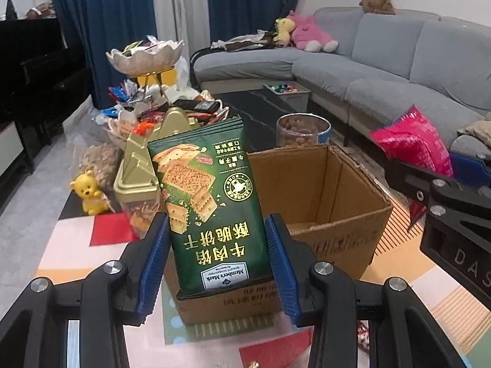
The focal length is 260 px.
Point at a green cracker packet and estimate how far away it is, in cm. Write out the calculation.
Location: (203, 170)
Opposite edges: (169, 217), (257, 198)
Size in pixels = √((257 − 169)² + (217 − 198)²) = 90 px
Physical size ≈ 4.2 cm
Depth = focal length × physical size ÷ size in pixels = 260 × 4.2 ÷ 90 = 12.1 cm
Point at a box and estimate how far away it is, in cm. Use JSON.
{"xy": [333, 206], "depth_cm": 33.9}
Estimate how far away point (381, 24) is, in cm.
152.3
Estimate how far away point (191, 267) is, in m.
0.107
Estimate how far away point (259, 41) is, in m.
2.094
